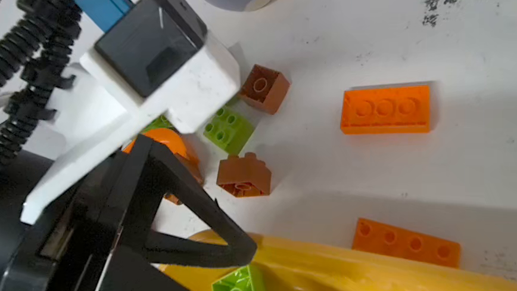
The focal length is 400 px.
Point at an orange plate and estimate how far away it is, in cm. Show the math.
Location: (391, 110)
Edge pixels: (342, 110), (429, 108)
Size in pixels = √((429 - 342)² + (110 - 108)²) = 87 px
Physical size ≈ 6.3 cm
Distance from the camera = focal length · physical size / size in pixels = 400 · 6.3 / 87 = 29.0 cm
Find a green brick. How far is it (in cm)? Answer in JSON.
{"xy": [229, 130], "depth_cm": 34.8}
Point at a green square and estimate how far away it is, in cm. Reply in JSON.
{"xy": [240, 287], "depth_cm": 27.1}
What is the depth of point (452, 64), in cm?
30.2
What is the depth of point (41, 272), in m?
0.130
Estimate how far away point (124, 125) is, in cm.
13.1
